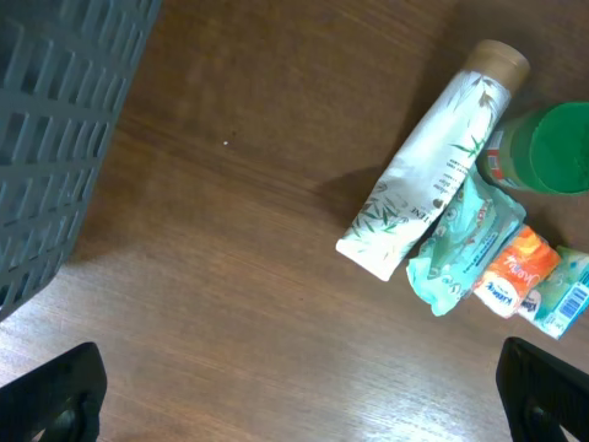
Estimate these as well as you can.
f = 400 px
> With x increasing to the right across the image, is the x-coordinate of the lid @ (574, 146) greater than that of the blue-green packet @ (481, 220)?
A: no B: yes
B
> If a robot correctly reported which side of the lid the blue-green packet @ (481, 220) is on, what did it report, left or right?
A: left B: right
A
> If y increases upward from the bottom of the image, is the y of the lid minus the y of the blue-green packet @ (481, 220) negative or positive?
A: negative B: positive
B
